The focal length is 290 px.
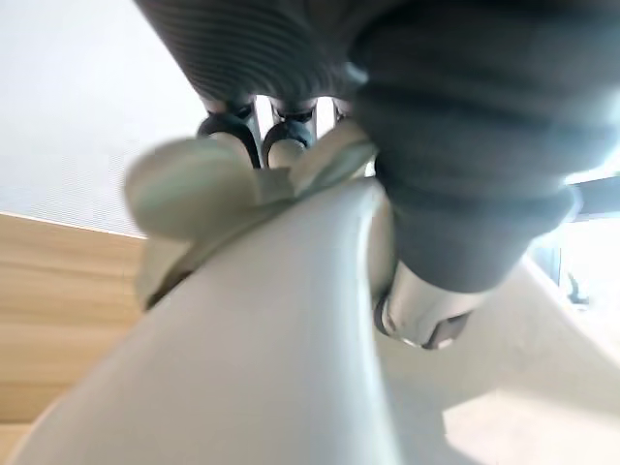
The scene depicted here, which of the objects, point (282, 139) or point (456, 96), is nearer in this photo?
point (456, 96)

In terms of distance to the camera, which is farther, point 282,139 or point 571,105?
point 282,139

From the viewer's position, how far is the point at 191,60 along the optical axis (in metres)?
0.07

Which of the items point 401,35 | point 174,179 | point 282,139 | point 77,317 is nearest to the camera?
point 401,35

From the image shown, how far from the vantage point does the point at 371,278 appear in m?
0.08

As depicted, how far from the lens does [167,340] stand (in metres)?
0.06

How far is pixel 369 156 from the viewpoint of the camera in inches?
2.53

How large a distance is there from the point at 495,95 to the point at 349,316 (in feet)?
0.13

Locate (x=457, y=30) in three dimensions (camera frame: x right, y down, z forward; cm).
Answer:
(1.6, -2.4, 3.4)

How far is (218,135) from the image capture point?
11.4cm

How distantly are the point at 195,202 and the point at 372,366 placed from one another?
0.05 m

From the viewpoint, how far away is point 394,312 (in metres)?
0.08

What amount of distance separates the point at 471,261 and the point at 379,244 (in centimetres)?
2.3

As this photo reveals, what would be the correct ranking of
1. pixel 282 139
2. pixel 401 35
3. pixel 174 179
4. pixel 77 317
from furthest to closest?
pixel 282 139
pixel 77 317
pixel 174 179
pixel 401 35

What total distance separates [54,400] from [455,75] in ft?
0.52

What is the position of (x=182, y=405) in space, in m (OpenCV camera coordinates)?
(-0.022, 0.027, 0.048)

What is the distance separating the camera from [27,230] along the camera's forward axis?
101 mm

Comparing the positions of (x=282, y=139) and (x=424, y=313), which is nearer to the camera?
(x=424, y=313)

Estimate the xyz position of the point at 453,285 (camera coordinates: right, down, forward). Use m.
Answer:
(0.031, 0.010, 0.067)

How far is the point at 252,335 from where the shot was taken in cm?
5.9

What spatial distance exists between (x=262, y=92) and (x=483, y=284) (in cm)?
7.4

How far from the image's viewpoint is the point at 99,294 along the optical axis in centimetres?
8.5

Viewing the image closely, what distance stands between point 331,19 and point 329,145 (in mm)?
22
